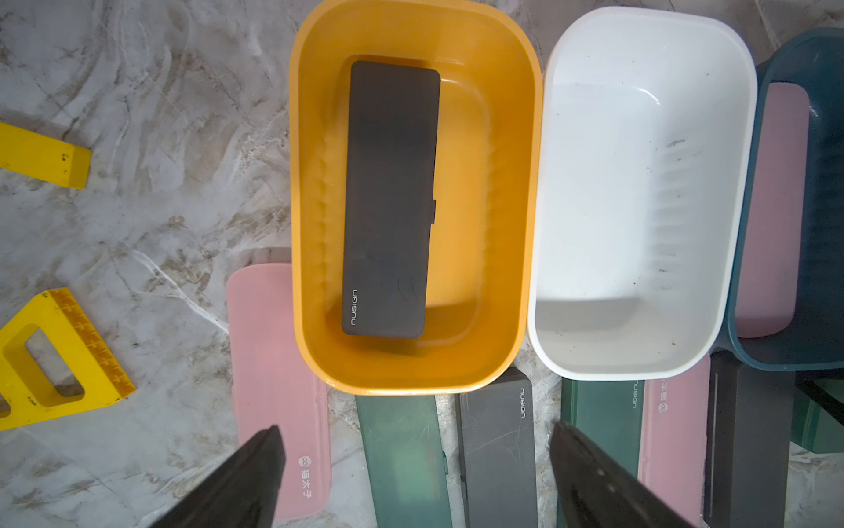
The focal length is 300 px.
Question: If the goal is to get the pink pencil case at [279, 394] farther from the photo's vertical midline, should I tap its left or right side?
Answer: right

Question: Suppose a robot drags the pink pencil case at [279, 394] a little to the left. Relative to the image, is that toward the centre or away from the centre?
Answer: away from the centre

